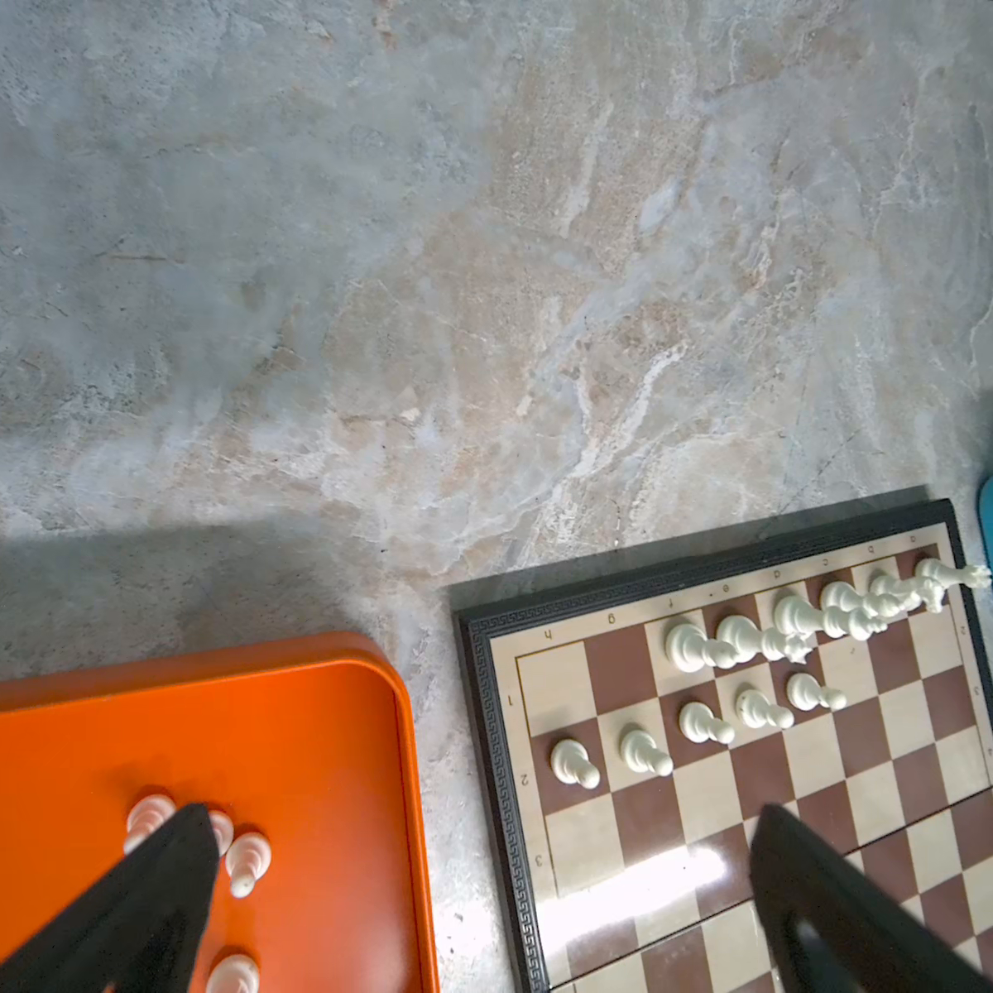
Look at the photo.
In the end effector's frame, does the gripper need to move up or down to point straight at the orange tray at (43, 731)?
down

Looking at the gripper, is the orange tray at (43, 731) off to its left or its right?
left

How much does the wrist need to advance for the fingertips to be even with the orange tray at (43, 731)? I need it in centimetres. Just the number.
8.6

